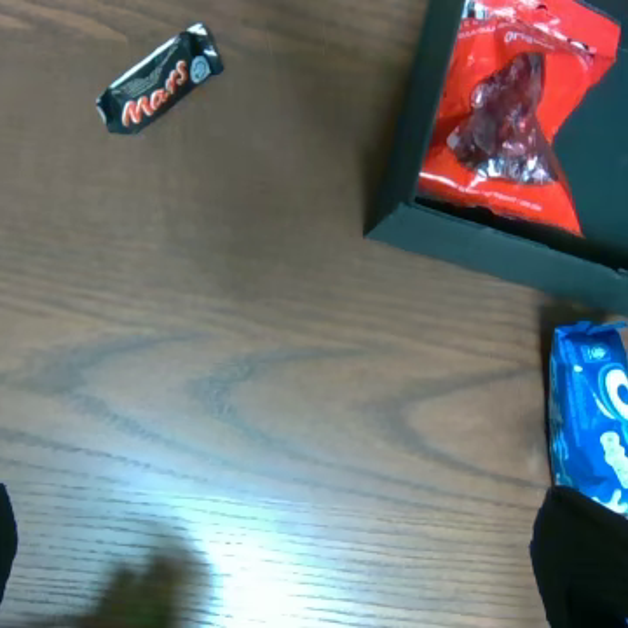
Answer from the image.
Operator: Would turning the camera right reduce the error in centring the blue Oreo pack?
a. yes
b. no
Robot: a
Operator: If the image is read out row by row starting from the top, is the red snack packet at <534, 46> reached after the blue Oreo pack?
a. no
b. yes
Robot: a
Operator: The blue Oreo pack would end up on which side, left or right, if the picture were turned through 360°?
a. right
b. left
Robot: a
